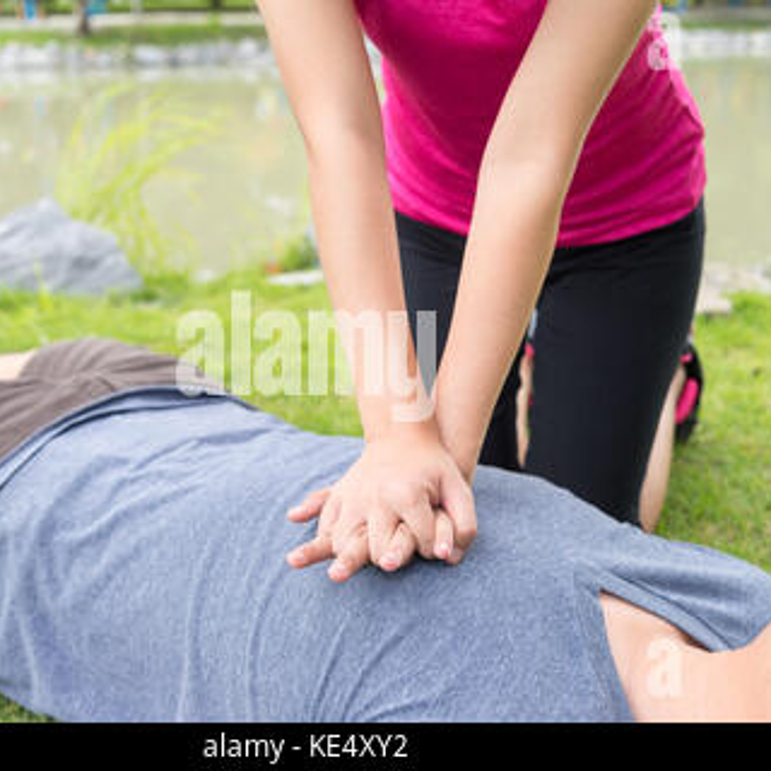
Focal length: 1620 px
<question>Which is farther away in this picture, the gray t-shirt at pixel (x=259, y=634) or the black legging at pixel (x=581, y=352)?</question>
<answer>The black legging.</answer>
